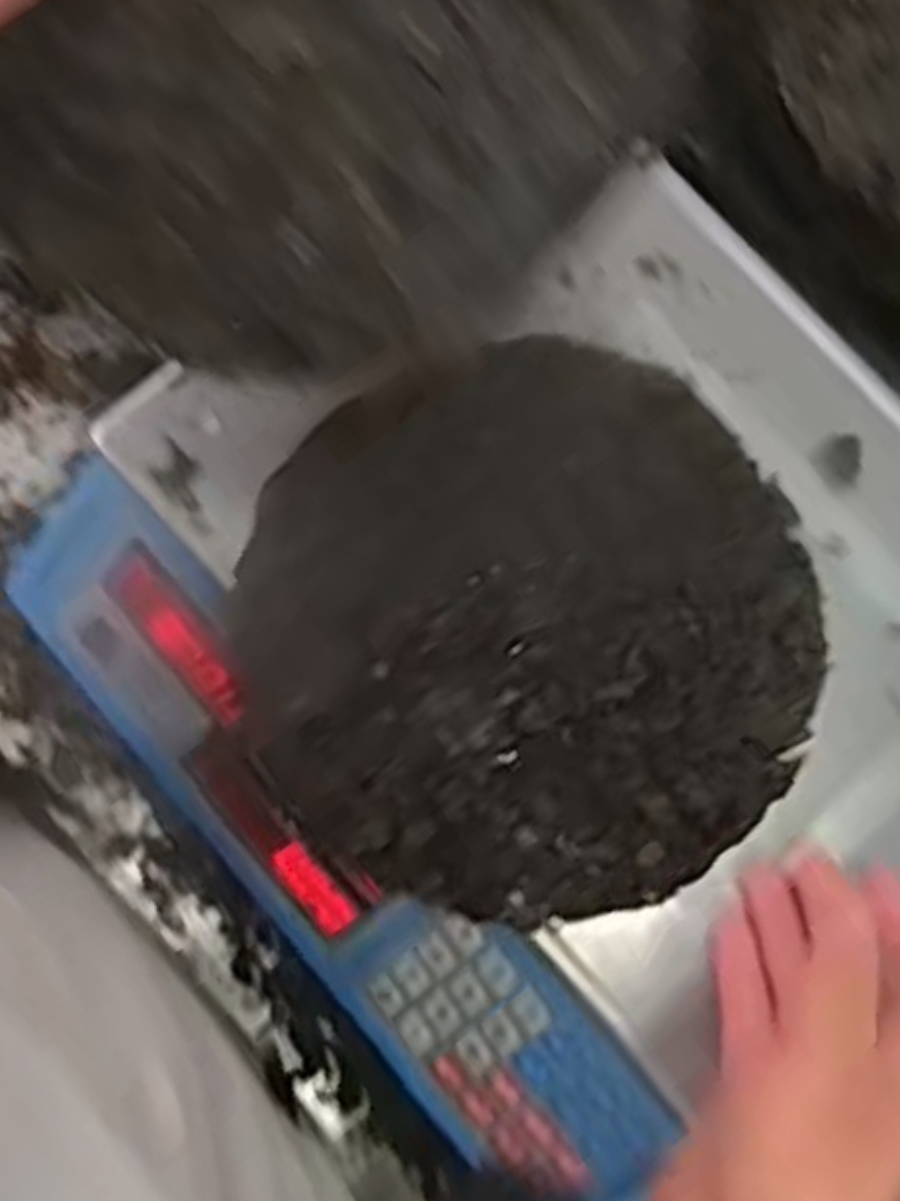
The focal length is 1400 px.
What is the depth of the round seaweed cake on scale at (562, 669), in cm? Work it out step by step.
Opposite edges: (226, 634), (825, 634)
Real size ≈ 20.3 cm
Apparent size = 825 - 226 = 599 px
Distance from the camera = focal length · real size / apparent size = 1400 · 20.3 / 599 = 47.4 cm
